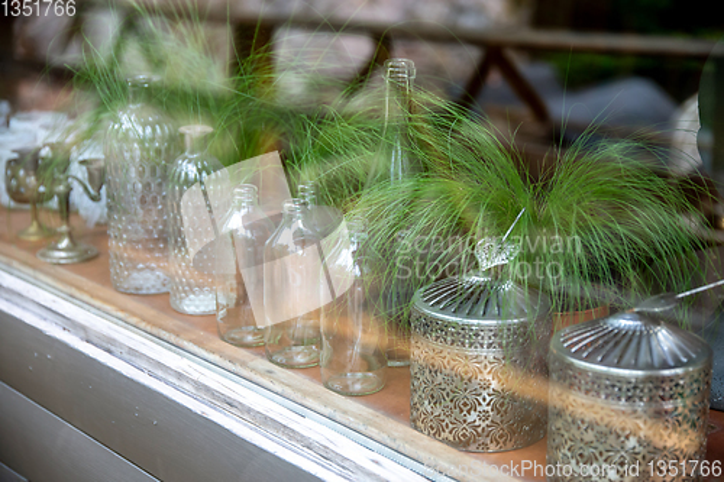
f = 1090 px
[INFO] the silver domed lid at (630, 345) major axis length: 13.2 cm.
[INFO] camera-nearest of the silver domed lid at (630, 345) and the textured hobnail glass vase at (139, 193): The silver domed lid.
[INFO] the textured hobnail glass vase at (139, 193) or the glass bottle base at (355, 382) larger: The textured hobnail glass vase.
